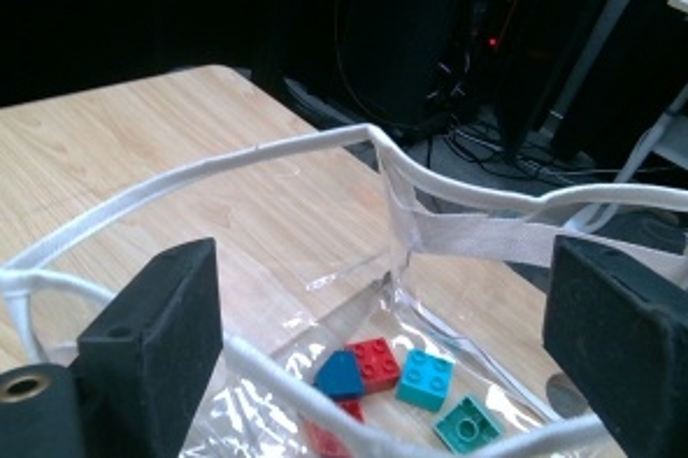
Which way would a fan aimed from the blue brick located at 340,377 at the teal toy brick located at 466,428 push the air, left or right as seen by the camera?
Answer:
right
If the blue brick located at 340,377 slid steadily leftward across the picture while the teal toy brick located at 466,428 stayed put, would their side-to-side gap shrink at first?
Answer:
no
